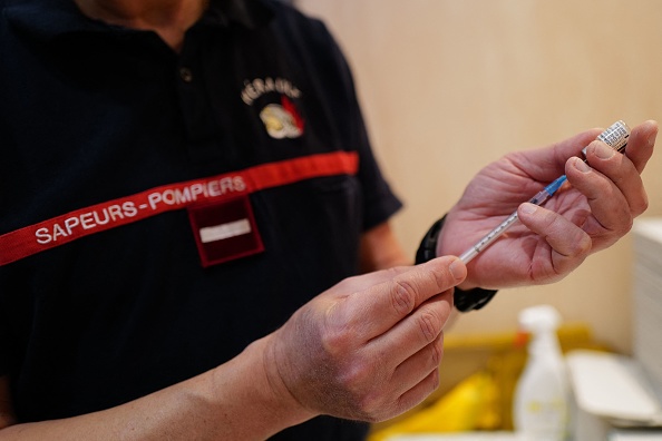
Am I right that the name badge is wider than 77 millimetres? Return a boolean. Answer: False
If I'm looking through this camera, how far away is the name badge? A rough figure will do. Answer in a sentence. Answer: The image puts the name badge at a depth of 643 millimetres.
If you stretched a string from the black wristband at [458, 294] straight to the name badge at [225, 231], how long would it be? A rough figure will do. Answer in a sentence. Answer: The direct distance between the black wristband at [458, 294] and the name badge at [225, 231] works out to 179 millimetres.
